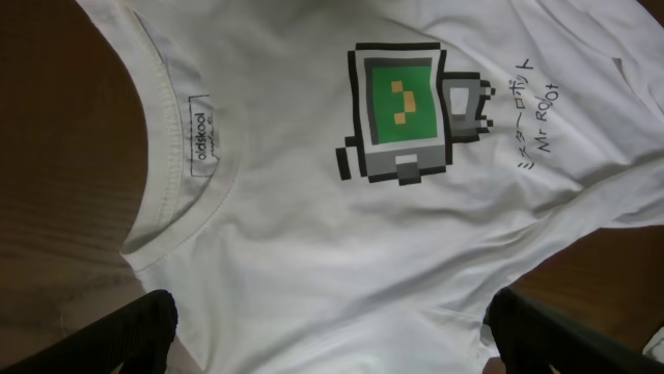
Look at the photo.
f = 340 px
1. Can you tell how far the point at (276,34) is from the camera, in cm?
24.2 centimetres
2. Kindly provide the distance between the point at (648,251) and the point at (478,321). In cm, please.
24.1 centimetres
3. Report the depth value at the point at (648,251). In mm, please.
386 millimetres
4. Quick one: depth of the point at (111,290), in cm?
23.0 centimetres
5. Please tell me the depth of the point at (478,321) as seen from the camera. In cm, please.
32.2 centimetres
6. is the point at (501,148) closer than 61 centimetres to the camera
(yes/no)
Yes
